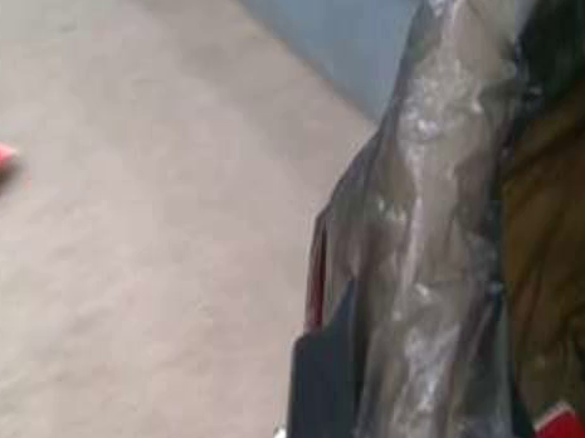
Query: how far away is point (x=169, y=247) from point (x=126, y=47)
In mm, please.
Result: 318 mm.
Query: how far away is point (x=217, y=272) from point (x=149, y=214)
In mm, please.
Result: 97 mm.
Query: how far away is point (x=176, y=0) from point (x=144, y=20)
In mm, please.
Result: 64 mm.
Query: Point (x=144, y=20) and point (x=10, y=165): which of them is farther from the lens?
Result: Point (x=144, y=20).
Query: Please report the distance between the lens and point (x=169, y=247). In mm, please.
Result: 597 mm.
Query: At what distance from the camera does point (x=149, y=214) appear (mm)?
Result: 625 mm.
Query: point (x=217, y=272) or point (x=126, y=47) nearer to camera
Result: Point (x=217, y=272).
